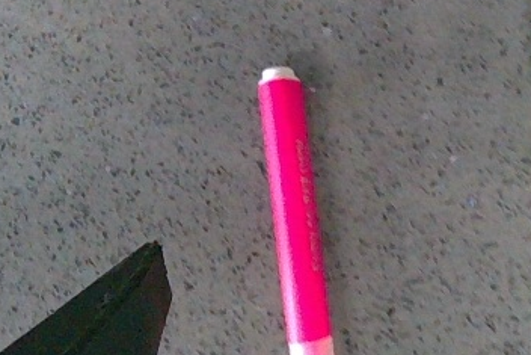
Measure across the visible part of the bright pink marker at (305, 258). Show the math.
Real size ≈ 1.5 cm
Edge pixels: (279, 262), (322, 257)
Apparent size = √((322 − 279)² + (262 − 257)²) = 43 px
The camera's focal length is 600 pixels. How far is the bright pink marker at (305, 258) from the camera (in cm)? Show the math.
Distance = focal length × real size / apparent size = 600 × 1.5 / 43 = 20.9 cm
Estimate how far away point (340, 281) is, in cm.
21.2
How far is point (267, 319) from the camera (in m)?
0.214
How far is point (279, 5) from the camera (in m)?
0.235
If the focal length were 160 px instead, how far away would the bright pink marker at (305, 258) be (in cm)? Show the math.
Distance = focal length × real size / apparent size = 160 × 1.5 / 43 = 5.6 cm
